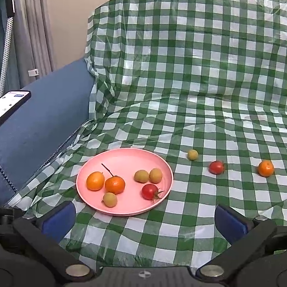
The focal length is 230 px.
What distance separates the crinkly checked cloth @ [240, 118] from the smooth round pink plate @ [118, 161]? Measure in millimetres.

Looks like 431 mm.

how far past the surface at [255, 25] is the surface at [112, 0], depth-wise
Measure in millimetres.

Close to 114 mm.

Can you estimate how far the surface at [112, 0] is from the surface at [37, 81]? Measure in millimetres.

451 mm

Check whether the distance from the camera to the smooth round pink plate @ [118, 161] exceeds 200 mm. True or false?

True.

The surface at [98, 163]: more than 1200 mm from the lens or not? True or false?

False.

